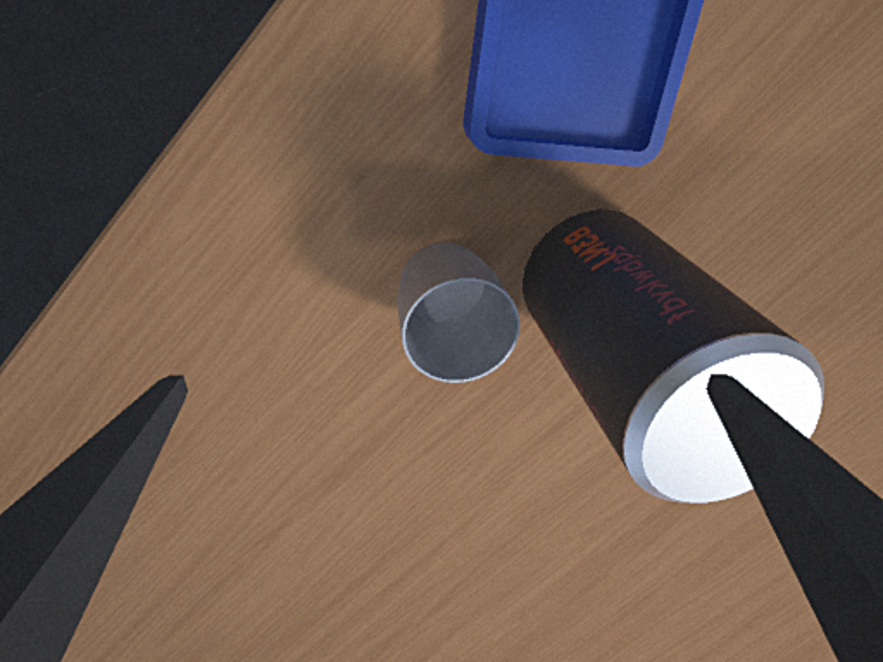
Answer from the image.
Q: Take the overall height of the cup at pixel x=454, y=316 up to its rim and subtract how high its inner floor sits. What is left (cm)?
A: Approximately 4 cm.
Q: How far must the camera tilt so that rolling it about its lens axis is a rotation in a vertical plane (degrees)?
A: Approximately 59 deg.
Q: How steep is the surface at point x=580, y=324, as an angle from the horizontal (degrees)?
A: Approximately 90 deg.
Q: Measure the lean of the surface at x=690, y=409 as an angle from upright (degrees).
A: Approximately 90 deg.
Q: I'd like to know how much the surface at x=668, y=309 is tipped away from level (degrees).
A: Approximately 90 deg.
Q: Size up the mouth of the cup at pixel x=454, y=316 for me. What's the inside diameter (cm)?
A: Approximately 5 cm.
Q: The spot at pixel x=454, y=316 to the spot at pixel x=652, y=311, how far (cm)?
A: Approximately 11 cm.
